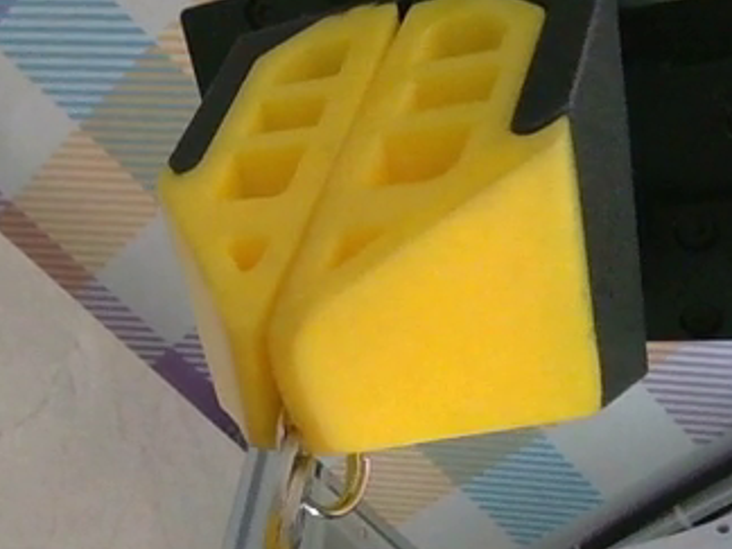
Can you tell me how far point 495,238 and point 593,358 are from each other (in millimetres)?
19

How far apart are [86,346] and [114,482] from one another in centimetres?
11.2

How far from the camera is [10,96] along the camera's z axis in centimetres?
64.1

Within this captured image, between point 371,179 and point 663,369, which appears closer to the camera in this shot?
point 371,179

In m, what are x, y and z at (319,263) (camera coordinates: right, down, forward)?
(-0.005, -0.001, 0.088)

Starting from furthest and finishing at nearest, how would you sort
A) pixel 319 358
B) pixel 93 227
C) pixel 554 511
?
pixel 554 511, pixel 93 227, pixel 319 358

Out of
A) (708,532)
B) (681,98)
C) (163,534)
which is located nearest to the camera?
(681,98)

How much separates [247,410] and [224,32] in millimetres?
87

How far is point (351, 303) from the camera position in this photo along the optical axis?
84 mm

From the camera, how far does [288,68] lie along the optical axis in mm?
122

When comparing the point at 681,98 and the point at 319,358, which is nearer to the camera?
the point at 319,358

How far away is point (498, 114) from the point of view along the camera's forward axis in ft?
0.315

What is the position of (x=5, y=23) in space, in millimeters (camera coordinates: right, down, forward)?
(-257, -180, 619)

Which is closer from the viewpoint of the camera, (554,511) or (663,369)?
(663,369)

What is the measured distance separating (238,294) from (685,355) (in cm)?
68.3

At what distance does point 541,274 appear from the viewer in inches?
3.61

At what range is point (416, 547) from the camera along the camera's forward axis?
804mm

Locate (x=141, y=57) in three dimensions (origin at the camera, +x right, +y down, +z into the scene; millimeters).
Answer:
(-160, -154, 627)

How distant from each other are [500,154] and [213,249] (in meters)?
0.031

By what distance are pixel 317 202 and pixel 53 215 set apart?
63.3cm

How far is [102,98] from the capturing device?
64.0cm

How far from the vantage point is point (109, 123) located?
648mm

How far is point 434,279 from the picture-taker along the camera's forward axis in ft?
0.286
